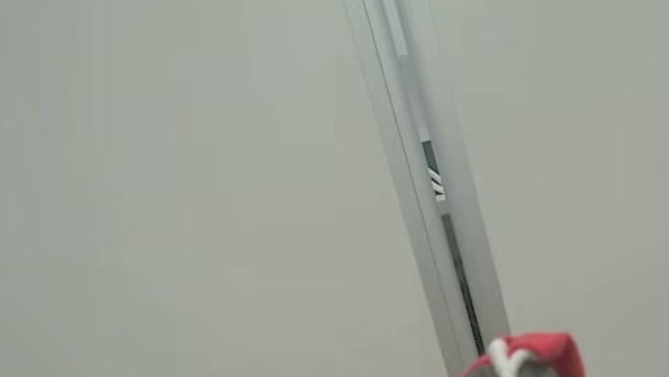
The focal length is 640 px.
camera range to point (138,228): 29.8 inches
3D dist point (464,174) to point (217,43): 11.1 inches
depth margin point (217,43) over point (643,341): 6.3 inches
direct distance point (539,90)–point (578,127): 2.0 inches
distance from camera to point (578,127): 24.2 inches
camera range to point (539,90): 24.8 inches
